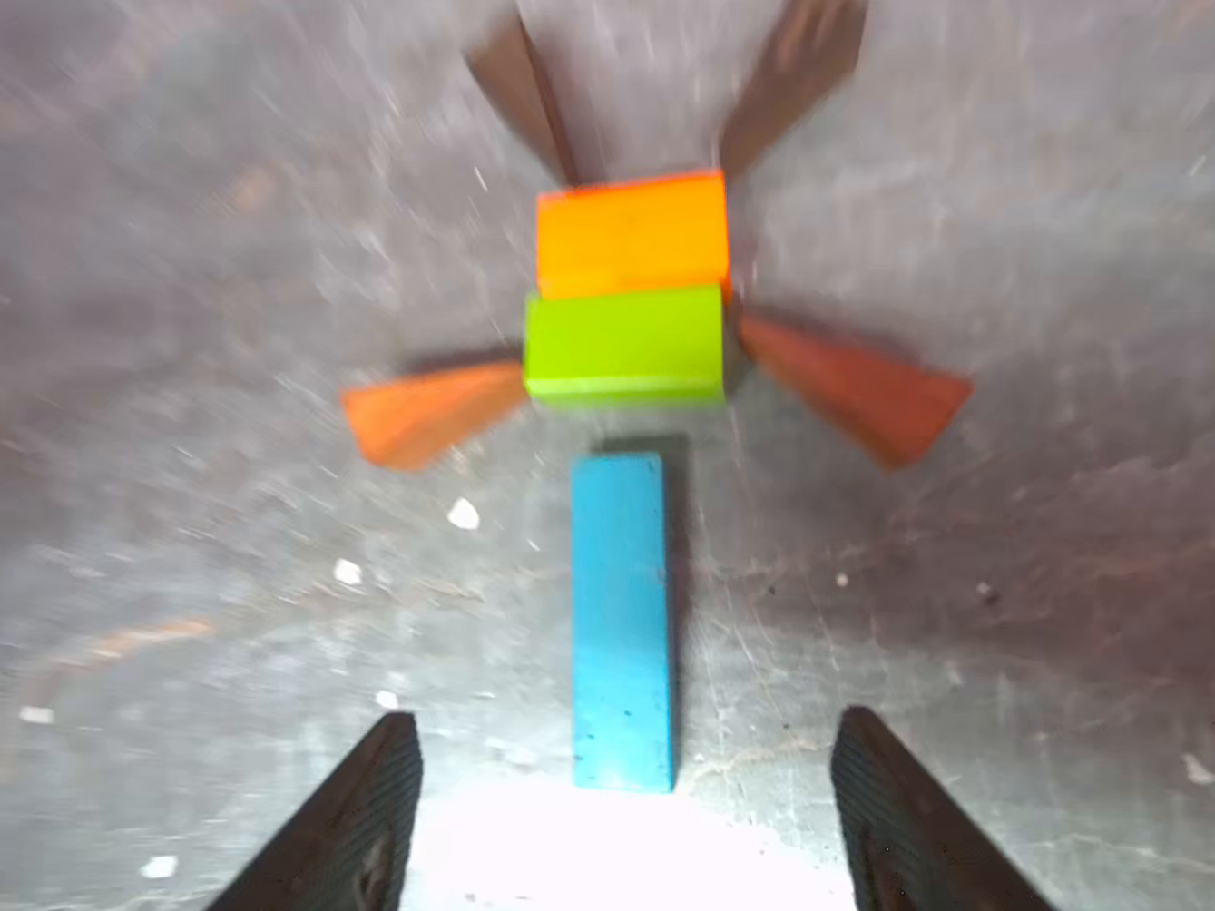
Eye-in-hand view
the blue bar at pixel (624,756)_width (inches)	1.2
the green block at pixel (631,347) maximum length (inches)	2.4
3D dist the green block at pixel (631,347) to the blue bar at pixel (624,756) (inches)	4.4
